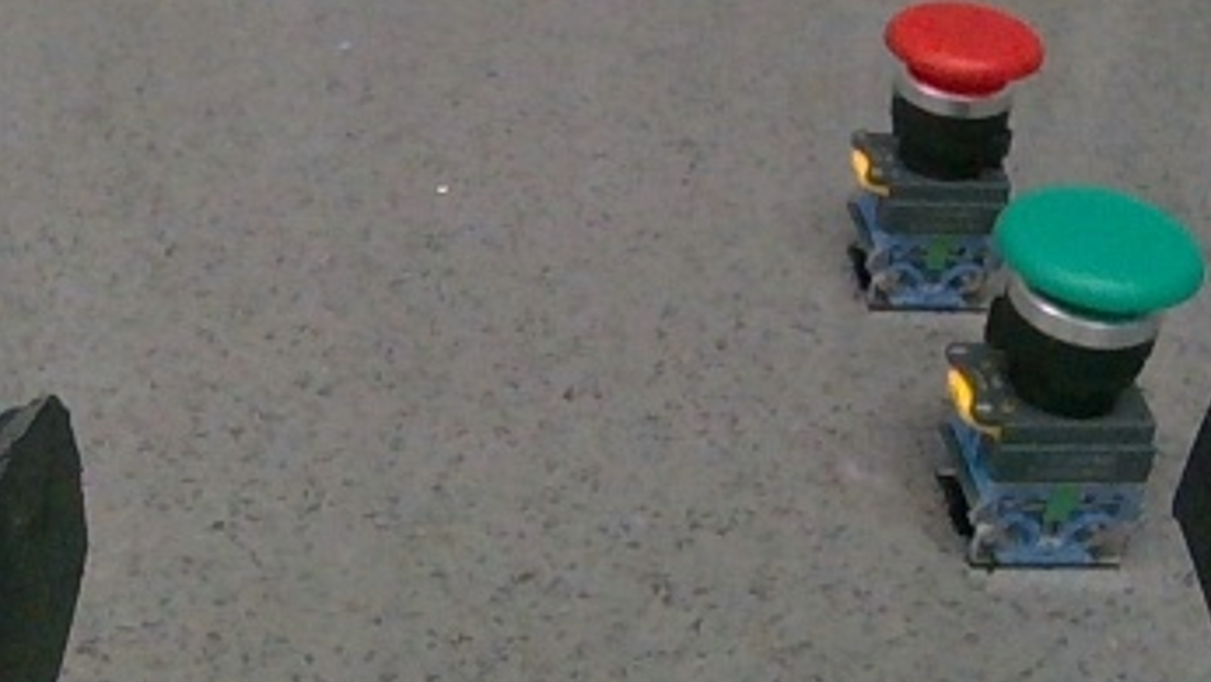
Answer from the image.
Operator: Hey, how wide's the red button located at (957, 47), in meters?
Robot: 0.034 meters
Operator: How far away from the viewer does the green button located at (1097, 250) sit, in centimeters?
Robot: 26.1 centimeters
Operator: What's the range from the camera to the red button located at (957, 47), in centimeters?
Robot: 33.6 centimeters
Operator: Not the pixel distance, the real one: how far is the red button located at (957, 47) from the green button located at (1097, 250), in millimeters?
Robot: 87 millimeters
